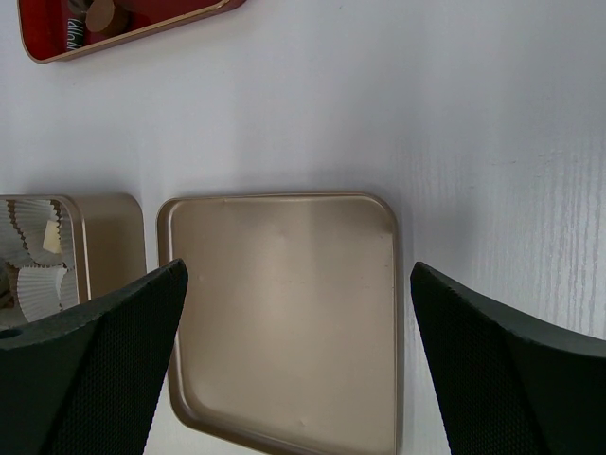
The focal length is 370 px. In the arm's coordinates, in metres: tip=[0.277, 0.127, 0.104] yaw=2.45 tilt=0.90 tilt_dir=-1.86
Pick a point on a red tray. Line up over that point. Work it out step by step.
Red tray: at (43, 18)
Where the gripper would land: (365, 247)
Error right in the image ≈ -0.297 m
Error up in the image ≈ 0.193 m
Image right, in the arm's axes = (cos(yaw), sin(yaw)) = (cos(2.45), sin(2.45)) = (-0.770, 0.638)
Image up, in the arm's axes = (-sin(yaw), cos(yaw)) = (-0.638, -0.770)
Move = error right × image right + error up × image up = -0.297 × (-0.770, 0.638) + 0.193 × (-0.638, -0.770) = (0.106, -0.338) m
New position = tip + move = (0.277, 0.127) + (0.106, -0.338) = (0.383, -0.211) m
Distance to move = √(0.106² + (-0.338)²) = 0.354 m
Already lined up (within 0.02 m)? 0.354 ≥ 0.02, so no
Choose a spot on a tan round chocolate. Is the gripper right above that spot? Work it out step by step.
Tan round chocolate: at (106, 16)
Where the gripper would land: (365, 247)
Error right in the image ≈ -0.197 m
Error up in the image ≈ 0.168 m
Image right, in the arm's axes = (cos(yaw), sin(yaw)) = (cos(2.45), sin(2.45)) = (-0.770, 0.638)
Image up, in the arm's axes = (-sin(yaw), cos(yaw)) = (-0.638, -0.770)
Move = error right × image right + error up × image up = -0.197 × (-0.770, 0.638) + 0.168 × (-0.638, -0.770) = (0.045, -0.255) m
New position = tip + move = (0.277, 0.127) + (0.045, -0.255) = (0.322, -0.128) m
Distance to move = √(0.045² + (-0.255)²) = 0.259 m
Lined up (within 0.02 m)? 0.259 ≥ 0.02, so no
